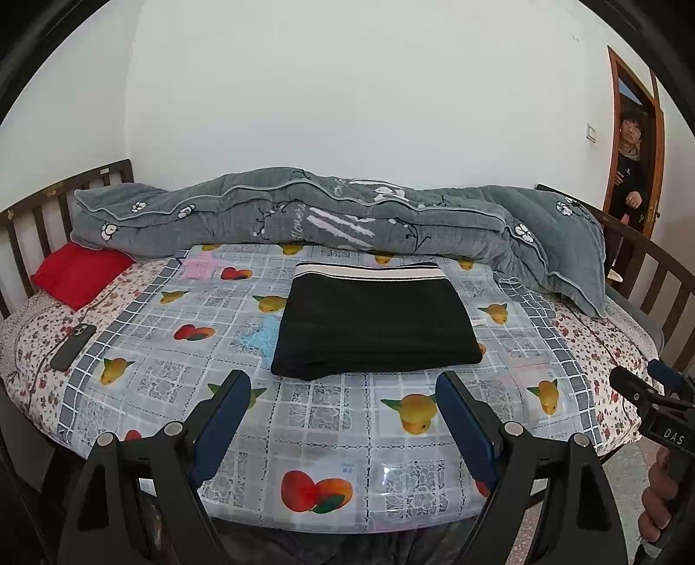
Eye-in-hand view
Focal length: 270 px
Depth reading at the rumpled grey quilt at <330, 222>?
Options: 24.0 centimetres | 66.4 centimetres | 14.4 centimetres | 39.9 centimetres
66.4 centimetres
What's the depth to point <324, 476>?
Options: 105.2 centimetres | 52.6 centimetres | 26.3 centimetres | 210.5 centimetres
26.3 centimetres
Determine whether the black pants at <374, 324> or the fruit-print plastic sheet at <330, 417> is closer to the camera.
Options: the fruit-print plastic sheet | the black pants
the fruit-print plastic sheet
